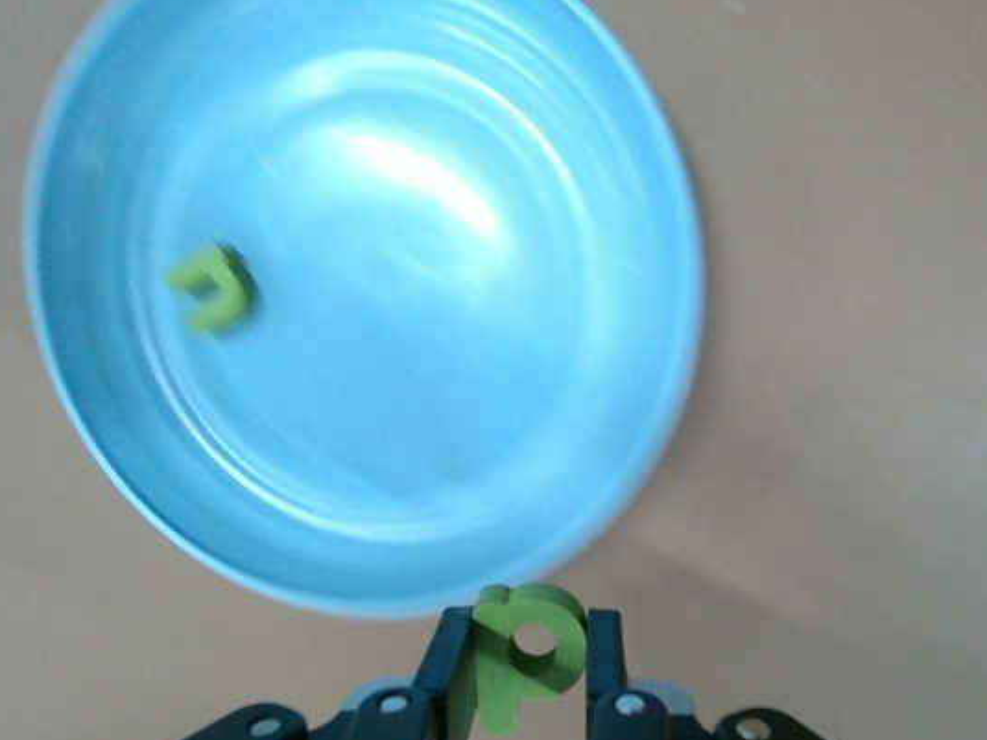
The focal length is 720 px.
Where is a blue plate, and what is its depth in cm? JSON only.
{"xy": [434, 159], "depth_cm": 21.5}
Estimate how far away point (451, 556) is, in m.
0.223
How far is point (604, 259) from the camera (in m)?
0.208
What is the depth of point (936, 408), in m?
0.216
